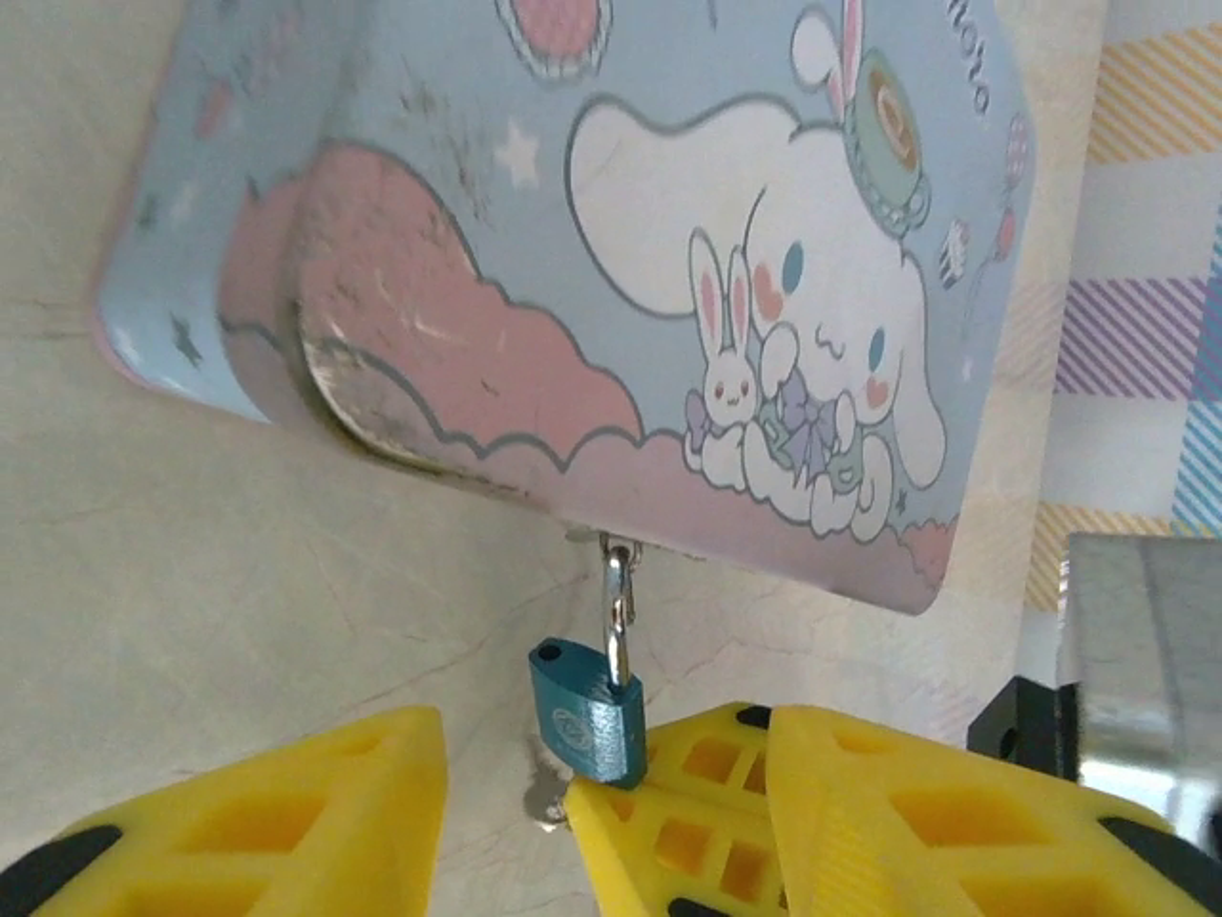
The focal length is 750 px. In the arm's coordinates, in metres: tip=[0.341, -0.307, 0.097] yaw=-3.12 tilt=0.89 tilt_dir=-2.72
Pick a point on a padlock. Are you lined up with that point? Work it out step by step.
Padlock: at (587, 688)
Where the gripper would land if lowered straight down: (303, 609)
Gap right in the image ≈ 0.033 m
Gap up in the image ≈ -0.015 m
Image right, in the arm's axes = (cos(yaw), sin(yaw)) = (cos(-3.12), sin(-3.12)) = (-1.000, -0.022)
Image up, in the arm's axes = (-sin(yaw), cos(yaw)) = (0.022, -1.000)
Move = gap right × image right + gap up × image up = 0.033 × (-1.000, -0.022) + (-0.015) × (0.022, -1.000) = (-0.033, 0.014) m
New position = tip + move = (0.341, -0.307) + (-0.033, 0.014) = (0.308, -0.293) m
Distance to move = √((-0.033)² + 0.014²) = 0.036 m
Lined up (within 0.02 m)? 0.036 ≥ 0.02, so no
